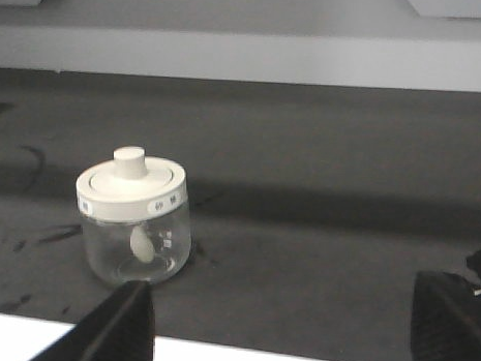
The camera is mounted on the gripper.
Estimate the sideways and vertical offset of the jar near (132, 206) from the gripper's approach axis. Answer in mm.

To center the jar near (132, 206) on the tool axis, the gripper moves 103 millimetres left and 74 millimetres down.

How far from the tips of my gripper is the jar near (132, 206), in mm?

Distance is 268 millimetres.

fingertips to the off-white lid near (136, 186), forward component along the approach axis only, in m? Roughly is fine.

Roughly 0.25 metres.

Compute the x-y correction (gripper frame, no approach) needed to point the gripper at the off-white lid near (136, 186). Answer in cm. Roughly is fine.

Move the gripper 11 centimetres left and 7 centimetres down.

